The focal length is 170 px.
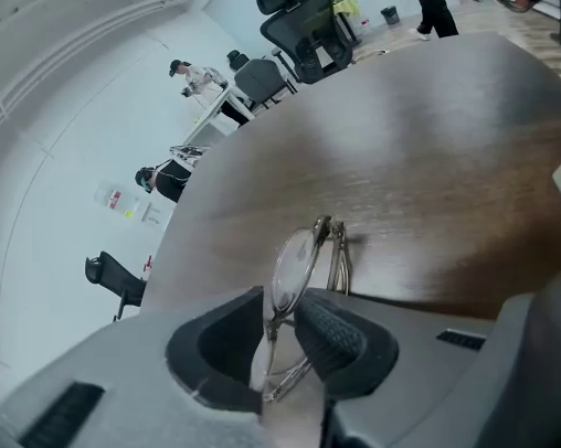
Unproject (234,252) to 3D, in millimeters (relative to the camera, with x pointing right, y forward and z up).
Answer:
(-53, 189, -33)

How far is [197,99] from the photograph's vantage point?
203.7cm

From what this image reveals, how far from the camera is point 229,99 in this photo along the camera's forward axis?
177.2 centimetres

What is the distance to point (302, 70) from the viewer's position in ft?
3.25

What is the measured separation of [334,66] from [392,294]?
5.006 ft

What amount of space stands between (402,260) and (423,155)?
8.1 centimetres

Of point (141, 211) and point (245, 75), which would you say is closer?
point (245, 75)

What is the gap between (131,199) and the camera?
1454mm

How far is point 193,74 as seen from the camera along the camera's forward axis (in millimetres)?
1552

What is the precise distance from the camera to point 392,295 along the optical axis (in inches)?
3.31

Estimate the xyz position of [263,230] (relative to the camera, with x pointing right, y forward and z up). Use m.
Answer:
(-0.018, 0.173, -0.006)

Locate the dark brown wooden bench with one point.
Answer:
(444, 170)

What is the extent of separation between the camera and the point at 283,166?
197 millimetres

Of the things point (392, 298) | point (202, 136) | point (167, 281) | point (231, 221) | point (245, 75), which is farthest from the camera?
point (202, 136)

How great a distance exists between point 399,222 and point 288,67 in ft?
5.72

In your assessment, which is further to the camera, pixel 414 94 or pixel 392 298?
pixel 414 94

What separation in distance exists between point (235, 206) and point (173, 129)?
8.240ft

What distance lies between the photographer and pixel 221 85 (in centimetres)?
179.1
